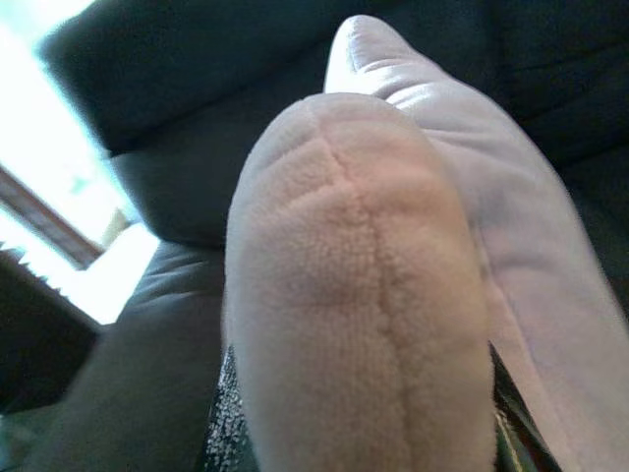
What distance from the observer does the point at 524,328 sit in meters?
0.09

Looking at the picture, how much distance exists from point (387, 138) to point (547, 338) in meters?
0.06

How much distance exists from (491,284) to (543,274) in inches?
0.61

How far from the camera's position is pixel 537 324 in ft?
0.30

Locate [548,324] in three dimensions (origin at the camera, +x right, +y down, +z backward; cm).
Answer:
(5.4, 2.2, -9.3)

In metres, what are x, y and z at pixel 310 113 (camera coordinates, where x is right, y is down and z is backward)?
(-0.002, -0.022, -0.071)

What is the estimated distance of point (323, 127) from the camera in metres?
0.07

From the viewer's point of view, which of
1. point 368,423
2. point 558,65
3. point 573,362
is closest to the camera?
point 368,423

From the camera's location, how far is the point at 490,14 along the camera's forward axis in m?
0.52

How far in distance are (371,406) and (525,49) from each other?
61.2 centimetres

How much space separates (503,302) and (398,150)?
5.2 centimetres

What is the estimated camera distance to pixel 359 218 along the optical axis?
5.8cm

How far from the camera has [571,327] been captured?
0.308 ft

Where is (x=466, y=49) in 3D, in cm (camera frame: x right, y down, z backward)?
(19.9, -25.0, -53.4)

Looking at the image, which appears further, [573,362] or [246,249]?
[573,362]

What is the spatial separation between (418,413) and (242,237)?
0.125ft

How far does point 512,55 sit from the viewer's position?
1.756 ft

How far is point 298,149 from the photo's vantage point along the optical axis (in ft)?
0.22

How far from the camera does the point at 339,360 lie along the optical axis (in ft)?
0.19

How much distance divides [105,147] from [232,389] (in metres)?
0.69

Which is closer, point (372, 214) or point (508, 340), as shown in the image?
point (372, 214)

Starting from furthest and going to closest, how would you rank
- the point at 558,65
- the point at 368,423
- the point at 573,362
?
the point at 558,65
the point at 573,362
the point at 368,423
